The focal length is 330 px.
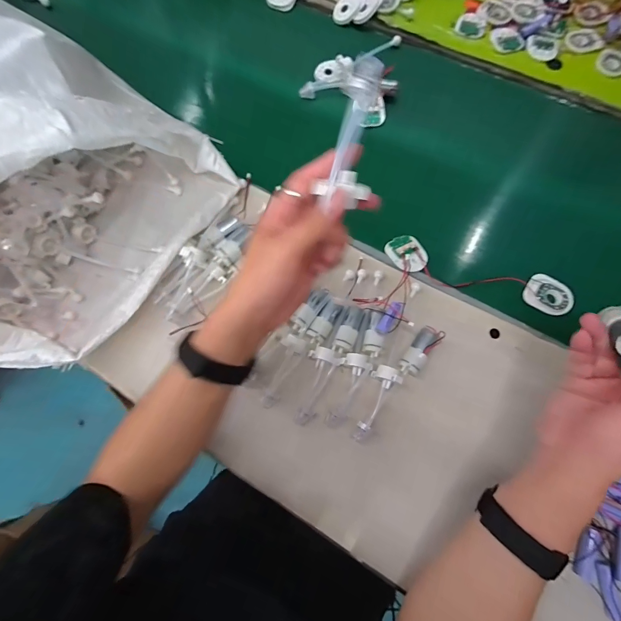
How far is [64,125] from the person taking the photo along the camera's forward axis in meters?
0.322

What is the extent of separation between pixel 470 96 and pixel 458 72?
48mm

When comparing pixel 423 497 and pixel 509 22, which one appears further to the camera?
pixel 509 22

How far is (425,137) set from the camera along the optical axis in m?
0.611

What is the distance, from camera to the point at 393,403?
1.347 ft

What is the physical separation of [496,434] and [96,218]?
639 millimetres

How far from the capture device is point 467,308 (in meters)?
0.437

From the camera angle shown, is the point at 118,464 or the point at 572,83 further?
the point at 572,83

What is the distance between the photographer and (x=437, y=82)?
0.586 m

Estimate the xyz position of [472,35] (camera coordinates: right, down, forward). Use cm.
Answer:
(29.1, -49.6, 60.0)

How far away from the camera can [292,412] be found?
1.359 feet

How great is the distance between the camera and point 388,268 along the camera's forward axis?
0.456 meters

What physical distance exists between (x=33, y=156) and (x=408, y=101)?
561mm

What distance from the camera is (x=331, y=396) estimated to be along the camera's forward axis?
0.413 metres

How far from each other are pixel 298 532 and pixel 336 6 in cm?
92.3

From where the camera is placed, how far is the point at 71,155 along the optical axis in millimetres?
486

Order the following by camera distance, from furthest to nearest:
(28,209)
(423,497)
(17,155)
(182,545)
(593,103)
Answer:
(593,103) → (182,545) → (28,209) → (423,497) → (17,155)

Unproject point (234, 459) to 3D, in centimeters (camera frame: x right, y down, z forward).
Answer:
(-9.2, 17.9, 40.2)

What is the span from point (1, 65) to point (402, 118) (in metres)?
0.556

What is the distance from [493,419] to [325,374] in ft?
0.670

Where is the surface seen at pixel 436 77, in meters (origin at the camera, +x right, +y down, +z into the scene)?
(0.221, -0.410, 0.586)

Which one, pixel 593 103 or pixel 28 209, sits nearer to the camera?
pixel 28 209

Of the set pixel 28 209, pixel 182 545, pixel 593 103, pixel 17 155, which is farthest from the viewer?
pixel 593 103
